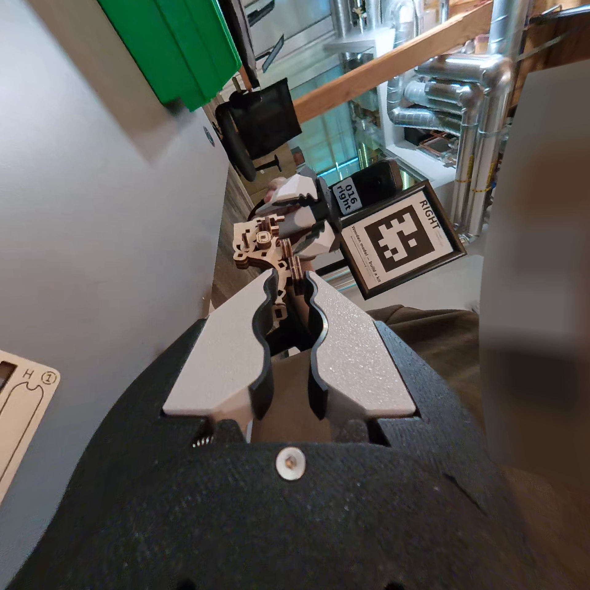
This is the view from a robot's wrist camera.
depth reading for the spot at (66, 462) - 91 millimeters
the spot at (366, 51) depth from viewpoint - 3502 millimeters
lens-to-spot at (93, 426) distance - 103 millimeters
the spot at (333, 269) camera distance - 787 millimeters
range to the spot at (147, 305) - 156 millimeters
